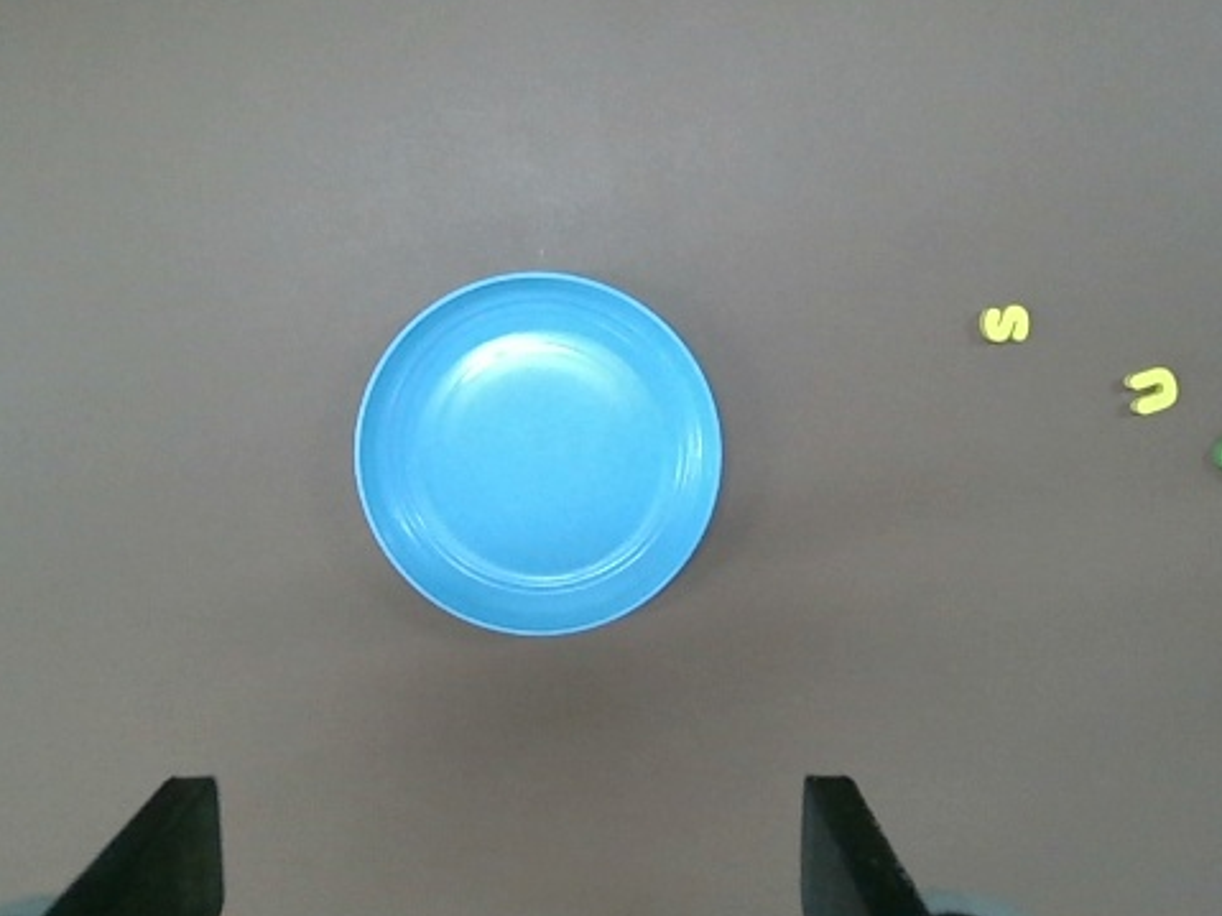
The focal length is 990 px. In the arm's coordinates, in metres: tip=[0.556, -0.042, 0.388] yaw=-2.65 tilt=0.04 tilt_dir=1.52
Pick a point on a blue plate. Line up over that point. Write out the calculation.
Blue plate: at (537, 440)
Where the gripper would land: (572, 452)
Gap right in the picture ≈ -0.019 m
Gap up in the picture ≈ 0.007 m
Picture right, in the arm's axes = (cos(yaw), sin(yaw)) = (cos(-2.65), sin(-2.65)) = (-0.882, -0.472)
Picture up, in the arm's axes = (-sin(yaw), cos(yaw)) = (0.472, -0.882)
Move = gap right × picture right + gap up × picture up = -0.019 × (-0.882, -0.472) + 0.007 × (0.472, -0.882) = (0.020, 0.003) m
New position = tip + move = (0.556, -0.042) + (0.020, 0.003) = (0.576, -0.039) m
Length of the move = √(0.020² + 0.003²) = 0.02022 m
Already lined up (within 0.02 m)? 0.02022 ≥ 0.02, so no
